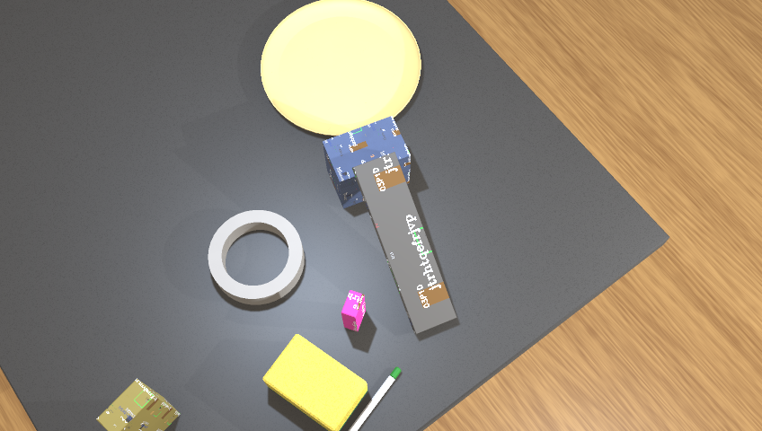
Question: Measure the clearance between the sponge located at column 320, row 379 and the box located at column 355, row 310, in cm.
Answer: 4 centimetres.

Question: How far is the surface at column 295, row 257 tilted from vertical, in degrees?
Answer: 90 degrees.

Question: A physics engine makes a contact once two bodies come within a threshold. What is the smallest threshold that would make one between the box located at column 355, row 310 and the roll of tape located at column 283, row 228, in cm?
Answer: 7 centimetres.

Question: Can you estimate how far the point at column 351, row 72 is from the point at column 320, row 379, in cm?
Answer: 40 centimetres.

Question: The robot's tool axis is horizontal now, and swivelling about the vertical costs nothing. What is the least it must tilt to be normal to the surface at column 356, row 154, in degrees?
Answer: 90 degrees.

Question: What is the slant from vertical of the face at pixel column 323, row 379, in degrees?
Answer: 90 degrees.

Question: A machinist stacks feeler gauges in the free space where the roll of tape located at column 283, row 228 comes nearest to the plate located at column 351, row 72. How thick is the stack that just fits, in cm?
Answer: 12 centimetres.

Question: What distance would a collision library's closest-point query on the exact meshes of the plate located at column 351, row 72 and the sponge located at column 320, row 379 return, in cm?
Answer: 25 centimetres.

